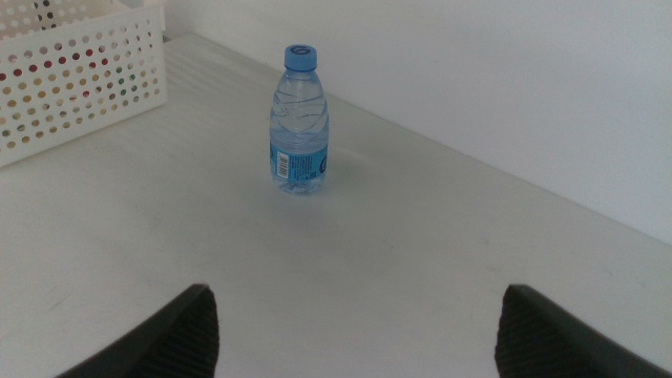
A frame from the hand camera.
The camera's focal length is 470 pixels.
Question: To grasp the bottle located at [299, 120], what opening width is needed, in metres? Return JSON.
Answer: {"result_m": 0.062}

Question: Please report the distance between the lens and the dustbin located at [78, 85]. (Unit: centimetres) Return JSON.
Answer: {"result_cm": 55.2}

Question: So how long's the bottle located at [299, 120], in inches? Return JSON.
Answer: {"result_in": 6.4}

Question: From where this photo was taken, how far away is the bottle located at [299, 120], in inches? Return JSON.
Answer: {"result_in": 18.9}

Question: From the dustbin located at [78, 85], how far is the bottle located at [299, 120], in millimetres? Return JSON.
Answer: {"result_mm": 276}

